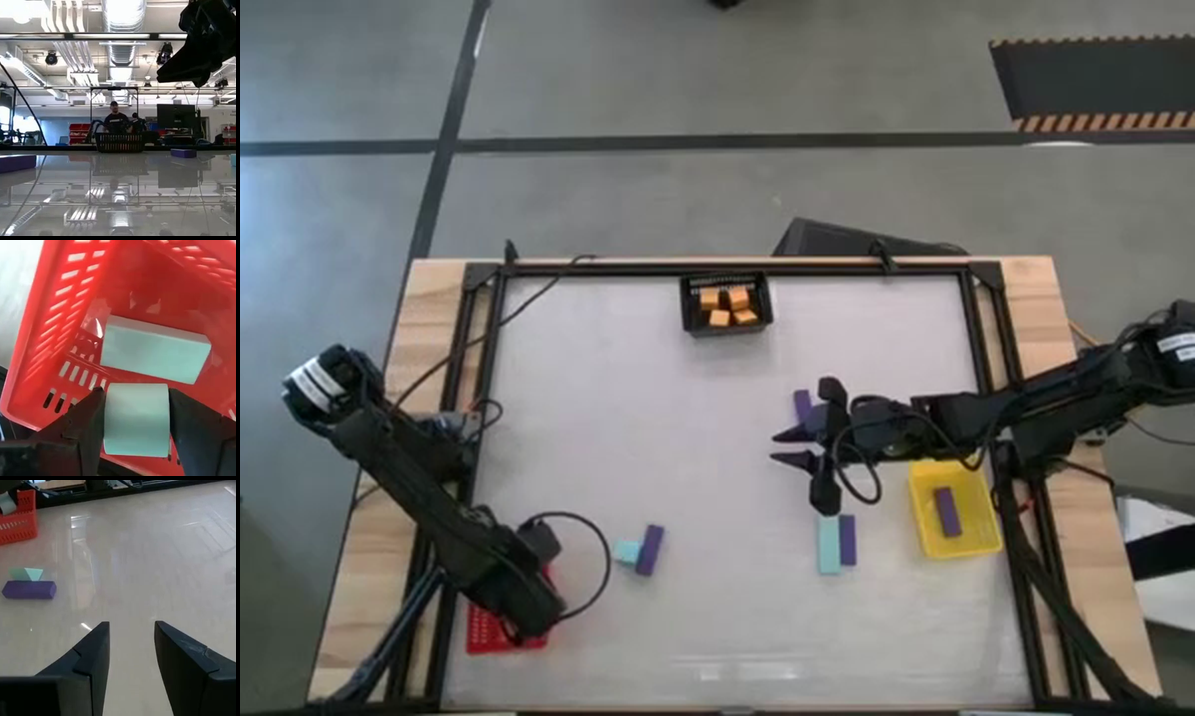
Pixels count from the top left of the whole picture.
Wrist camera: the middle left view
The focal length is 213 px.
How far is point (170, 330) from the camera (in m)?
0.147
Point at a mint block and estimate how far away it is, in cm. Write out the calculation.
Position in the image: (136, 418)
Opposite edges: (137, 383), (137, 455)
Apparent size = 455 − 383 = 72 px
Real size ≈ 3.3 cm
Distance = focal length × real size ÷ apparent size = 213 × 3.3 ÷ 72 = 9.8 cm
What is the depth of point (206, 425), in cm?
6.8
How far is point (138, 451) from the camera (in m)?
0.096
